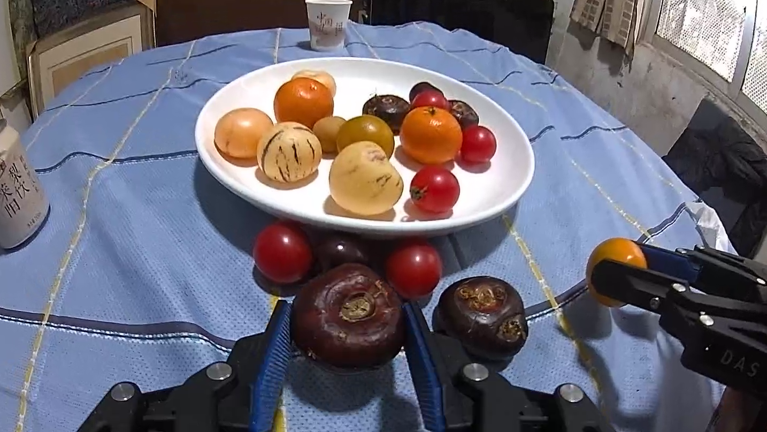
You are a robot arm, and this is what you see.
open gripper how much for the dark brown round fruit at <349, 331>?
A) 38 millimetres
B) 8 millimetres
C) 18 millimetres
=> A
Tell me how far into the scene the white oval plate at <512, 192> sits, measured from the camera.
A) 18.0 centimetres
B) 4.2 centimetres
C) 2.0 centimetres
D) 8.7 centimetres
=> A
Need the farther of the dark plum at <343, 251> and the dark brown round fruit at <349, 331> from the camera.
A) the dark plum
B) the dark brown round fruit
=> A
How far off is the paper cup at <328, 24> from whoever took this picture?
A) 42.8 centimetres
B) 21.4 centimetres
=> A
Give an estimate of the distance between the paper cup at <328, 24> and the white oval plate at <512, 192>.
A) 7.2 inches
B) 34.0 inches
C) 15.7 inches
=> C
